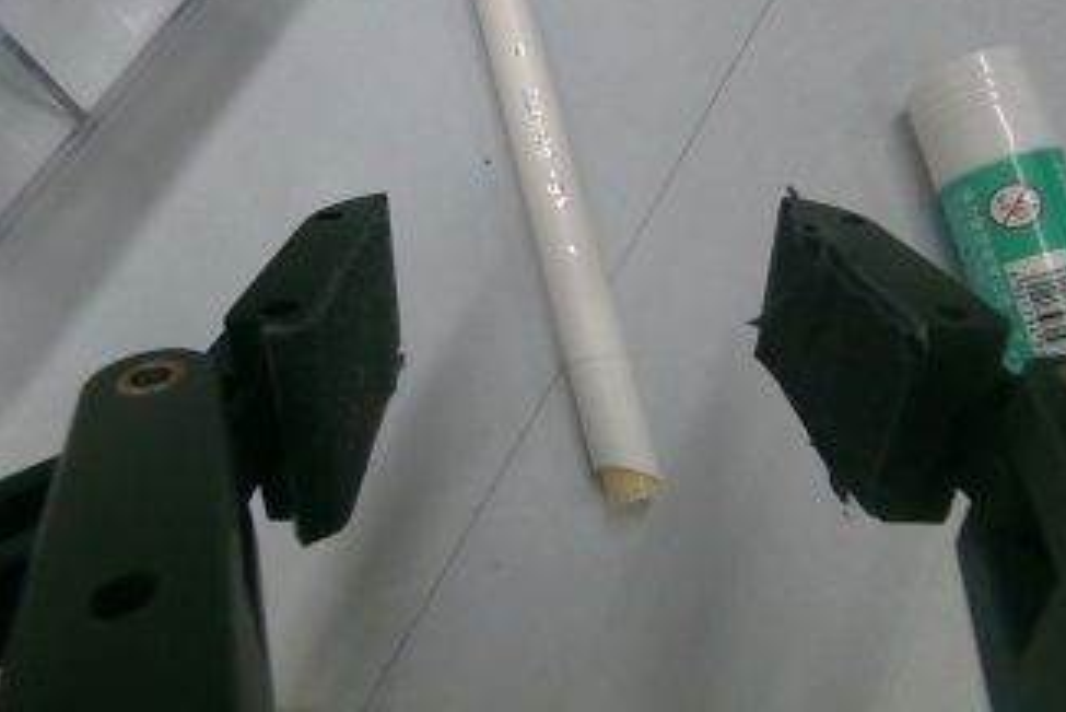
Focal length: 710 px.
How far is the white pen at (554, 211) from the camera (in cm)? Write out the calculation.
Physical span ≈ 1.2 cm
Endpoints: (530, 218), (584, 204)
Span in pixels = sqrt((584 - 530)^2 + (218 - 204)^2) = 56 px
Distance = focal length * physical span / span in pixels = 710 * 1.2 / 56 = 15.2 cm
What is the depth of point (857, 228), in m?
0.099
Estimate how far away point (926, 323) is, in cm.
7.7
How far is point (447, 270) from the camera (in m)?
0.152
